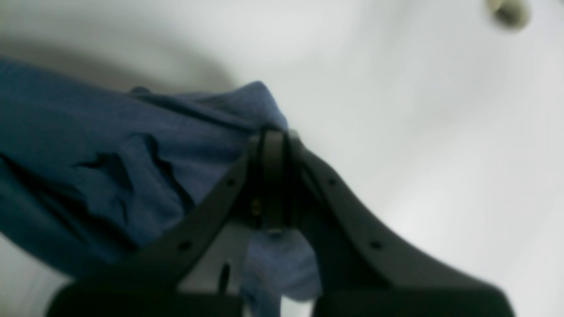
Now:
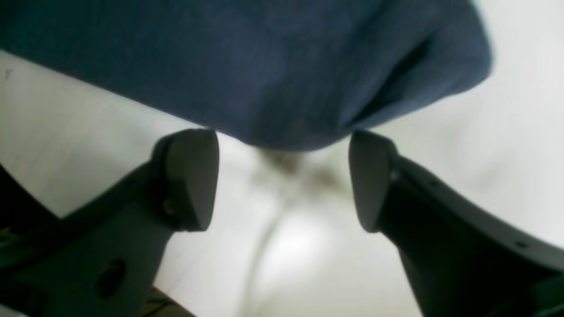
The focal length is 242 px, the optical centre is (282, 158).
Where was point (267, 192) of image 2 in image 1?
out of view
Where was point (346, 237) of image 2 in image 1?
out of view
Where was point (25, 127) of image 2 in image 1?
out of view
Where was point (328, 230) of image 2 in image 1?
out of view
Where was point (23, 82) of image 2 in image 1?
out of view
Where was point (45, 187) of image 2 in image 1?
out of view
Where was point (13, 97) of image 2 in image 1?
out of view
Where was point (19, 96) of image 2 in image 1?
out of view
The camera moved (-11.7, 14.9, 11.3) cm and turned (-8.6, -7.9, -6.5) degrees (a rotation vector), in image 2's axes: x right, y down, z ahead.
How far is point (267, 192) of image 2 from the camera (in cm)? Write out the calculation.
Same point in image 1: out of view, so can't triangulate
Depth ≈ 20.0 cm
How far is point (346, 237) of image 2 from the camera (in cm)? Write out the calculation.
Same point in image 1: out of view, so can't triangulate
Depth ≈ 18.7 cm
